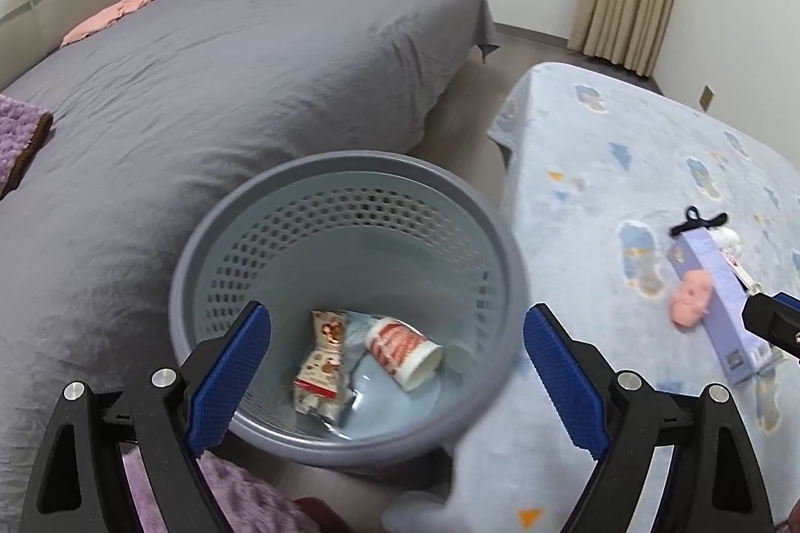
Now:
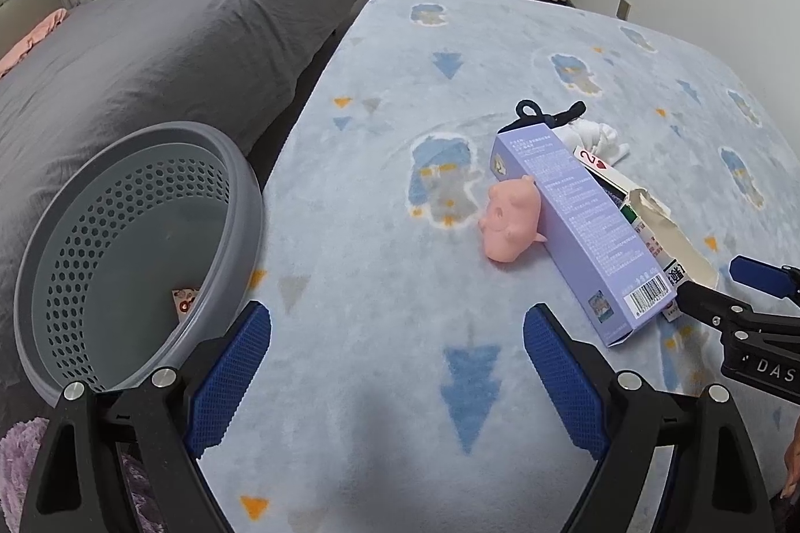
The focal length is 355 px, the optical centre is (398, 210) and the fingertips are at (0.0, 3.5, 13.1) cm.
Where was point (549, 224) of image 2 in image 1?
[712, 302]
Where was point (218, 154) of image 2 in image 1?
[463, 201]
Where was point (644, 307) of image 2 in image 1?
[759, 360]
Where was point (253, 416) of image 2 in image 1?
[533, 440]
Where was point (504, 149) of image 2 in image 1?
[686, 246]
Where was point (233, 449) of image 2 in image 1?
[513, 471]
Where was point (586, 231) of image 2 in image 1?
[733, 309]
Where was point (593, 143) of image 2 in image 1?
[729, 245]
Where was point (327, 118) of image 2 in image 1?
[550, 189]
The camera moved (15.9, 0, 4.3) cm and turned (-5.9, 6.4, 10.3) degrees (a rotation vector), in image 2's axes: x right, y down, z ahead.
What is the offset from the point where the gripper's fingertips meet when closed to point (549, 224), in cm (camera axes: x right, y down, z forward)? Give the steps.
Same point in image 1: (712, 302)
Lens distortion: too large to triangulate
Estimated depth ≈ 19.5 cm
Right of the camera ≈ 8.9 cm
Down from the camera ≈ 0.8 cm
Offset = (right, down, depth) − fingertips = (8.9, 0.8, 19.5) − (0.0, 3.5, 13.1) = (8.9, -2.7, 6.4) cm
Between the fingers? no
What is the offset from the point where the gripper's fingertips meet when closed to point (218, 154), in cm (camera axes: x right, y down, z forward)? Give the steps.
Same point in image 1: (463, 201)
Lens distortion: too large to triangulate
Estimated depth ≈ 24.7 cm
Right of the camera ≈ -13.9 cm
Down from the camera ≈ -4.3 cm
Offset = (right, down, depth) − fingertips = (-13.9, -4.3, 24.7) − (0.0, 3.5, 13.1) = (-13.9, -7.8, 11.6) cm
Between the fingers? no
